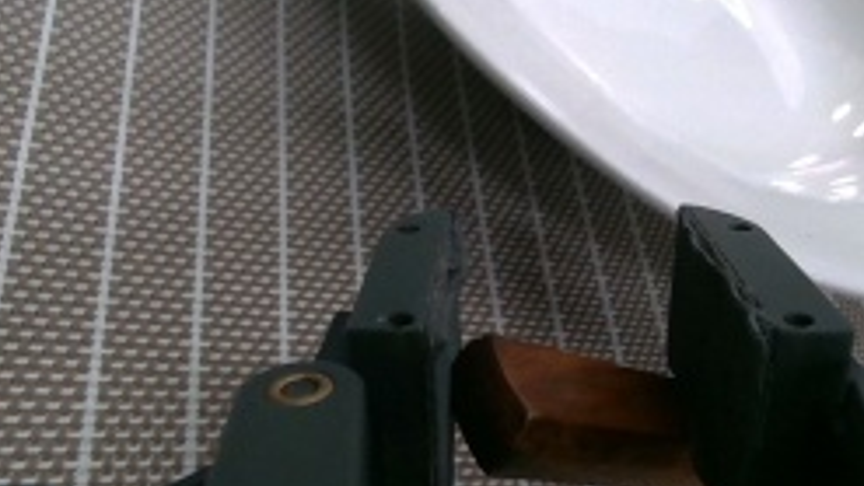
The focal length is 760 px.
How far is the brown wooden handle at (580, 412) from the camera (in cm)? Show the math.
Actual size: about 1.6 cm
Edge pixels: (572, 485), (586, 360)
Apparent size = sqrt((586 - 572)^2 + (485 - 360)^2) = 126 px
Distance = focal length * actual size / apparent size = 760 * 1.6 / 126 = 9.7 cm
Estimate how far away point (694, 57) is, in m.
0.206
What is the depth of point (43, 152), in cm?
11.4
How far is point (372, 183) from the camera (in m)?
0.140
